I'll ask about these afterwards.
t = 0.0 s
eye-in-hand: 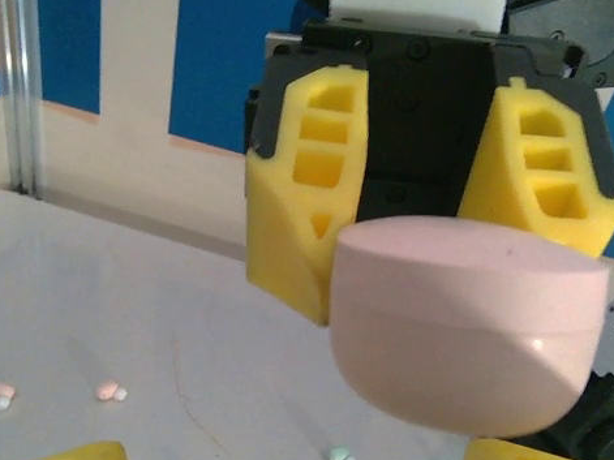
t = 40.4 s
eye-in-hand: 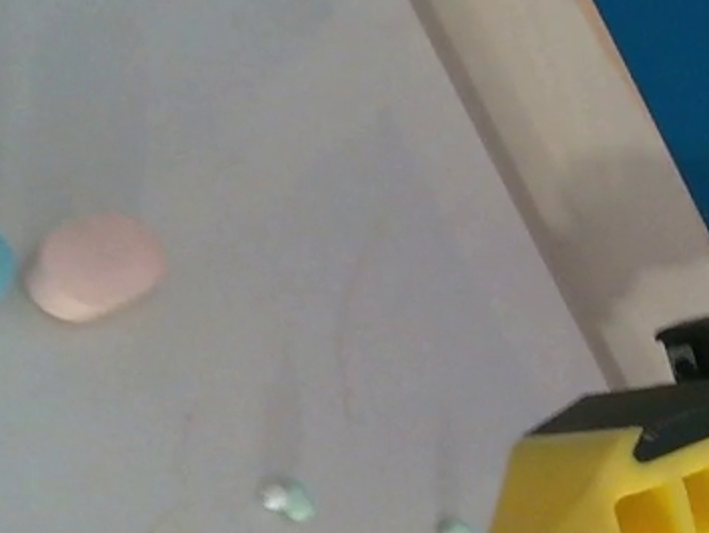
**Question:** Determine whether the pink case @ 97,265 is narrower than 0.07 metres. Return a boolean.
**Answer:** True

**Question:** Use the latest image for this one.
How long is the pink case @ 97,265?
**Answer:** 0.060 metres

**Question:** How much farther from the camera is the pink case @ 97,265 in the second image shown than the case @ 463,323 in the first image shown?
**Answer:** 0.272 metres

